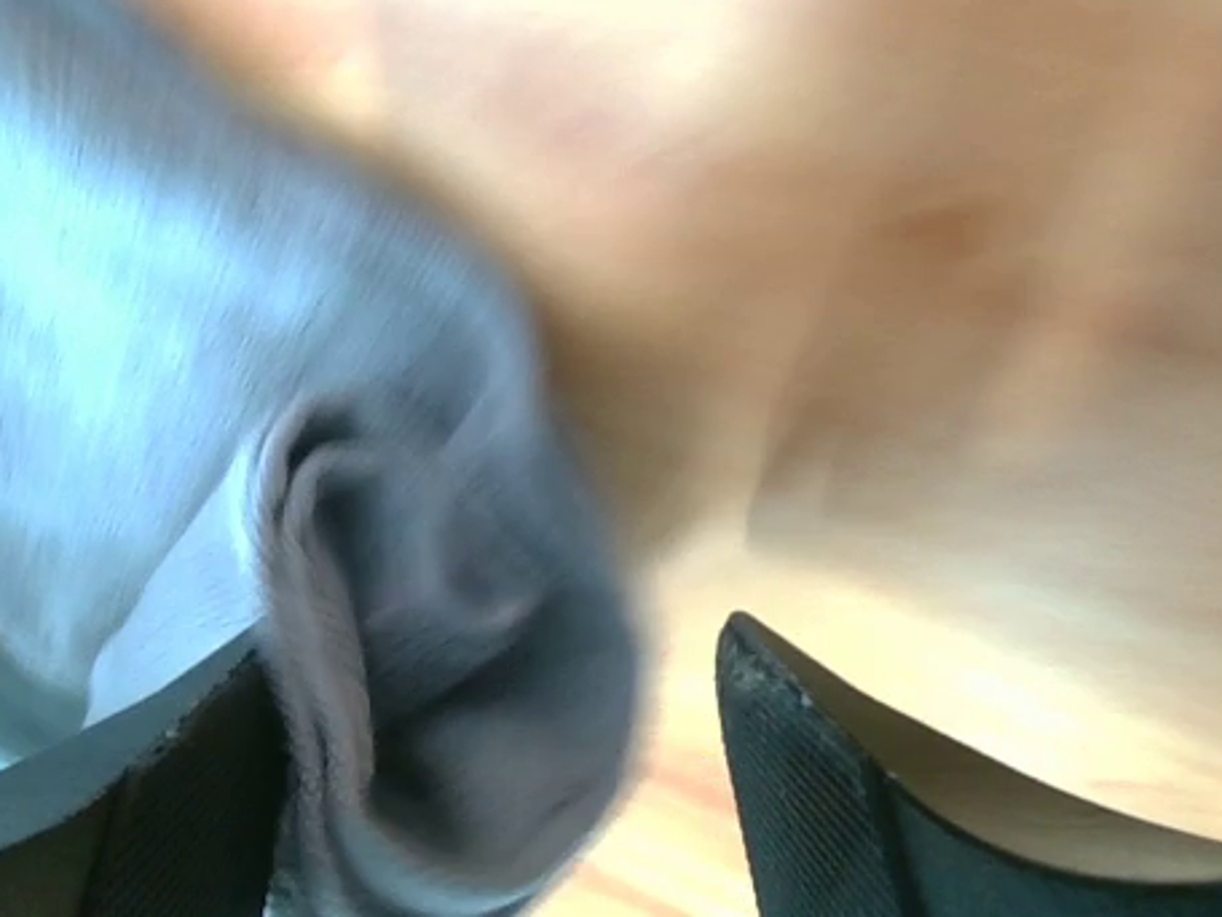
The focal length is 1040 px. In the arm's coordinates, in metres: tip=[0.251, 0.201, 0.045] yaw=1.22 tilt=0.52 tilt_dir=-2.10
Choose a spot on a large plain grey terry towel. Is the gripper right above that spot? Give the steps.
Large plain grey terry towel: pixel (170, 379)
Going straight down, the gripper lands at: (511, 636)
Offset right in the image ≈ -0.085 m
Offset up in the image ≈ 0.000 m
Image right, in the arm's axes = (cos(yaw), sin(yaw)) = (cos(1.22), sin(1.22)) = (0.344, 0.939)
Image up, in the arm's axes = (-sin(yaw), cos(yaw)) = (-0.939, 0.344)
Move = offset right * image right + offset up * image up = -0.085 * (0.344, 0.939) + 0.000 * (-0.939, 0.344) = (-0.029, -0.080) m
New position = tip + move = (0.251, 0.201) + (-0.029, -0.080) = (0.222, 0.121) m
Distance to move = sqrt((-0.029)^2 + (-0.080)^2) = 0.085 m
Lined up (within 0.02 m)? 0.085 >= 0.02, so no
